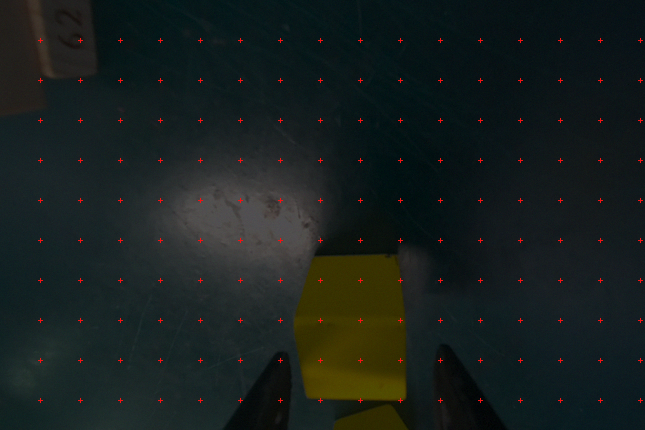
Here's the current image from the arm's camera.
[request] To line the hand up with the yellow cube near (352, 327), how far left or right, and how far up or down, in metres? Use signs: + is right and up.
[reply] [0.00, 0.02]
